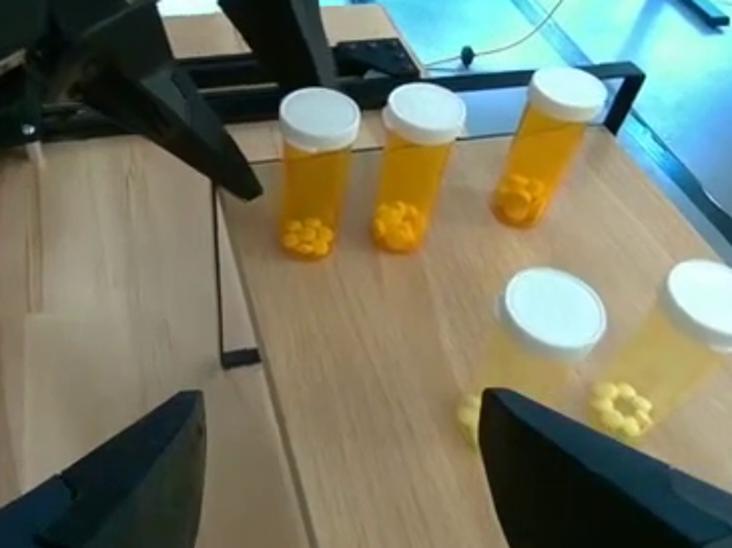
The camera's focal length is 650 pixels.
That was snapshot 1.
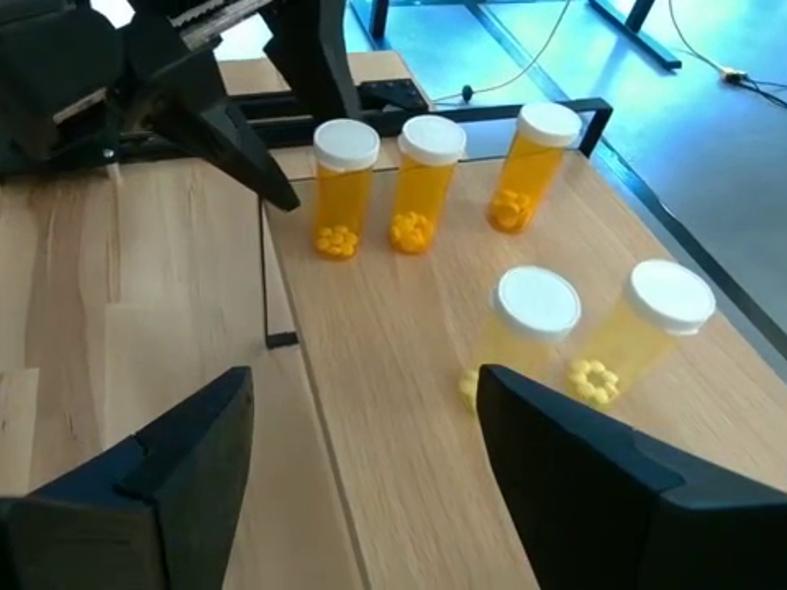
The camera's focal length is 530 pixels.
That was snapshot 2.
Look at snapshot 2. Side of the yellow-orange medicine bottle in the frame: right.
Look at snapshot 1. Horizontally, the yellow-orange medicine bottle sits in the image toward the right.
